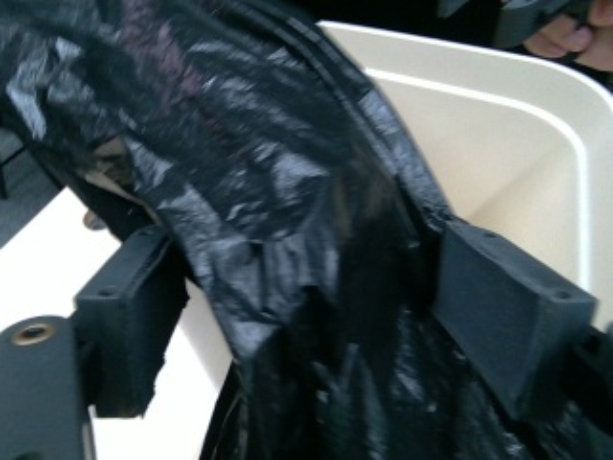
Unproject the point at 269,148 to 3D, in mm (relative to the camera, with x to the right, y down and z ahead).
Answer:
(-8, -17, 87)

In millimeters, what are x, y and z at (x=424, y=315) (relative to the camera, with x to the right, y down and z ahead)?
(28, 20, 101)

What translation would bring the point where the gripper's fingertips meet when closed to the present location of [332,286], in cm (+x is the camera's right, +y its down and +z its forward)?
(0.4, 0.3, -3.3)

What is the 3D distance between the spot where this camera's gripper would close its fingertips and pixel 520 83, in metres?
0.159

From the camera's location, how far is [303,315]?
0.080 m

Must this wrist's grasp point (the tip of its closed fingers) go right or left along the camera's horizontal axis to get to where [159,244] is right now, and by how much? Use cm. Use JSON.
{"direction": "left", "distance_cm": 3.2}

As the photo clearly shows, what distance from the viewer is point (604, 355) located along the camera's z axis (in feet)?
0.227

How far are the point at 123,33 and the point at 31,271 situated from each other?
0.482 meters

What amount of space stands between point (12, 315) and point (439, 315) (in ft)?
1.619

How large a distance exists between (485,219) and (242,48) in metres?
0.193

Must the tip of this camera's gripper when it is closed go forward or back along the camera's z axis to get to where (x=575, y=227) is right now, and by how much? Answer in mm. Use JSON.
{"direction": "forward", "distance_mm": 57}

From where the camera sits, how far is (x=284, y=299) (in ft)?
0.255

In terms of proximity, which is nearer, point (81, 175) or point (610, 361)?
point (610, 361)

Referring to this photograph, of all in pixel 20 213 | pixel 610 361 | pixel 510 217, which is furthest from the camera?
pixel 20 213

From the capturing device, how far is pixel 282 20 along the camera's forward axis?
0.112 metres

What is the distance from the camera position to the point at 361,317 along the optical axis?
0.087 meters

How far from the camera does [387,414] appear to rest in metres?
0.088

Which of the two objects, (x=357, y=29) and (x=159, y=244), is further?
(x=357, y=29)

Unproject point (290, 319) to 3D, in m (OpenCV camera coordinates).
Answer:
(-0.003, 0.017, 0.078)

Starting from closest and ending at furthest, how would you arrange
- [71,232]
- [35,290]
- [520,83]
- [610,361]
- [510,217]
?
[610,361], [520,83], [510,217], [35,290], [71,232]

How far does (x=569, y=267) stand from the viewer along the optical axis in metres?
0.164

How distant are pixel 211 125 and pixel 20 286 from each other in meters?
0.489

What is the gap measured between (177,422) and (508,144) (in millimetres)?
346

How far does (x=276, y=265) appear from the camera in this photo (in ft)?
0.257

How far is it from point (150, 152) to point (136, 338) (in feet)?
0.127

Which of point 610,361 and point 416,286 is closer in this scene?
point 610,361

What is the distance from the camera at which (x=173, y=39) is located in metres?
0.096
